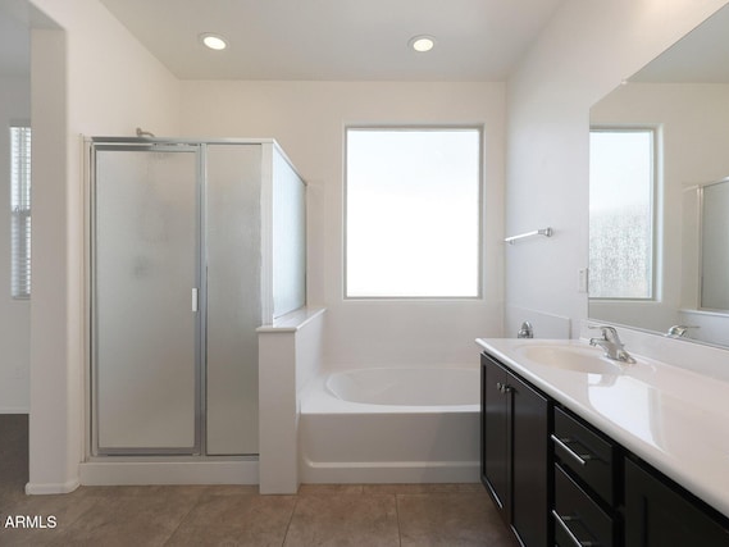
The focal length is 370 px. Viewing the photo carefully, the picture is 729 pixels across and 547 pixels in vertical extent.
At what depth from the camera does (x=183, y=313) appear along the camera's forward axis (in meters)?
2.09

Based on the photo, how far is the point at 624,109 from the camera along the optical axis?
1.51 m

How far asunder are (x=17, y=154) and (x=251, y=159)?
2.36 meters

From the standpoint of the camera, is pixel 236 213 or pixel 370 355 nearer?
pixel 236 213

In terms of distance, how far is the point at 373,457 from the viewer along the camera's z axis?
79.6 inches

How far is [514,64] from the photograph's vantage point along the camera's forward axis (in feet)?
8.74

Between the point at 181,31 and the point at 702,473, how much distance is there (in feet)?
10.3

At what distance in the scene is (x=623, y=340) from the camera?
151 cm

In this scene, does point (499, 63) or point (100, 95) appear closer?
point (100, 95)

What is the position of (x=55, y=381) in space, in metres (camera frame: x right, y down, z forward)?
(-1.60, 0.56, 1.94)

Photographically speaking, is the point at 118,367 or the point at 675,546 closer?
the point at 675,546

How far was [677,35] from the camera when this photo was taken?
50.0 inches

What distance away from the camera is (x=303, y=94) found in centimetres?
298

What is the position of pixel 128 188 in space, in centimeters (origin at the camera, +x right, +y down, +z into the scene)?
(-131, -47, 207)

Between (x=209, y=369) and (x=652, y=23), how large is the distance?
2.59 metres

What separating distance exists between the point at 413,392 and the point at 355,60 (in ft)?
8.30

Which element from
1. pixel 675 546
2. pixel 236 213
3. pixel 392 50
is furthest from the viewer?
pixel 392 50

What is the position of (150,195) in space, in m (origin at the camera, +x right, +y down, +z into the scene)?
(-1.19, -0.44, 2.08)

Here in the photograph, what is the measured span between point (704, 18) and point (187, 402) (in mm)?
2789

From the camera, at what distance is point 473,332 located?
2.98m

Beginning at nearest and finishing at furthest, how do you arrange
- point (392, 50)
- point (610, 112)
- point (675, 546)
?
point (675, 546) < point (610, 112) < point (392, 50)

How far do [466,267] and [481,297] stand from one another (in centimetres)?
28

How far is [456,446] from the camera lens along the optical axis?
201 cm
